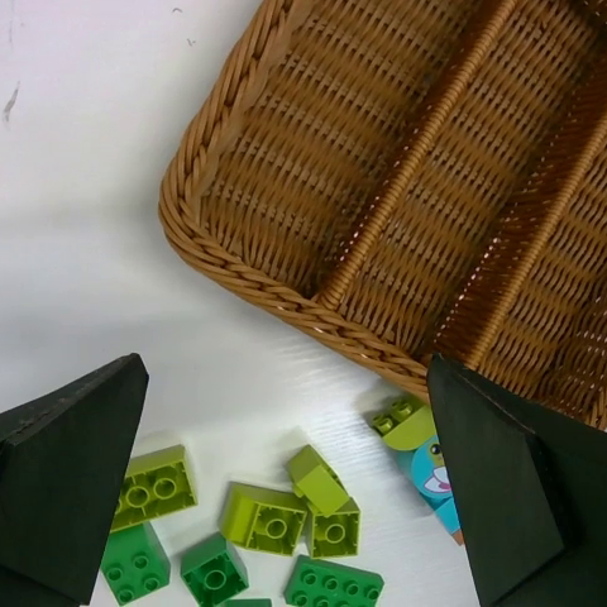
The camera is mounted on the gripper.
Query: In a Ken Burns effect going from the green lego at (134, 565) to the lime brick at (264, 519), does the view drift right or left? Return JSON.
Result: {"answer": "right"}
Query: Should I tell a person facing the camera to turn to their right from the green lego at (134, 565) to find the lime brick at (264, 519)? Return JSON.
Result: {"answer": "no"}
